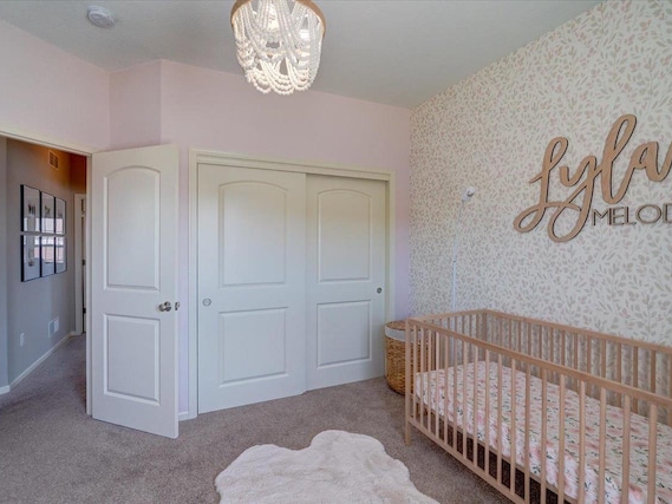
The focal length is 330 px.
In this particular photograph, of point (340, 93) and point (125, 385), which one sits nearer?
point (125, 385)

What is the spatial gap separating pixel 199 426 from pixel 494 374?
76.5 inches

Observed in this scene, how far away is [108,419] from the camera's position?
2.16 m

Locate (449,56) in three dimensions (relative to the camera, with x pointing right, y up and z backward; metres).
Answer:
(0.77, 1.33, -2.26)

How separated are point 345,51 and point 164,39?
1.14m

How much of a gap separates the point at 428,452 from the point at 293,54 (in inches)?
84.4

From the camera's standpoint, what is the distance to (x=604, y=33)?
5.75ft

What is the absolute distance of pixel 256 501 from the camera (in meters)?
1.51

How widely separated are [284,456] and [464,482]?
0.97 m

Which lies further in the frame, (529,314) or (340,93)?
(340,93)

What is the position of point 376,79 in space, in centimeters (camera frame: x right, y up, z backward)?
(31, 134, -255)

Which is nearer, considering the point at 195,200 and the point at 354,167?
the point at 195,200

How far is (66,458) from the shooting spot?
5.87ft

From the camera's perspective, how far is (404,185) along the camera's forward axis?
3120 millimetres

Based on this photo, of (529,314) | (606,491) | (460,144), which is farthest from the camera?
(460,144)

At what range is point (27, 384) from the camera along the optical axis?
8.85 feet

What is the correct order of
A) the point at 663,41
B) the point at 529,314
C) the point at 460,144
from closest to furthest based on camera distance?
the point at 663,41 → the point at 529,314 → the point at 460,144

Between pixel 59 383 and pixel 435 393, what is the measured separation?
3.11 meters

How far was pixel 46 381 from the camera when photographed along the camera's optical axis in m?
2.76

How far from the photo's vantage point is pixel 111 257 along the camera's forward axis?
7.08ft

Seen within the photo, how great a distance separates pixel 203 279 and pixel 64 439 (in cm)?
127

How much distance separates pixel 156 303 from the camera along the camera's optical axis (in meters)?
2.06

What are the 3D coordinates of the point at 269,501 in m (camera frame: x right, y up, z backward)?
(-0.31, -1.16, -1.51)
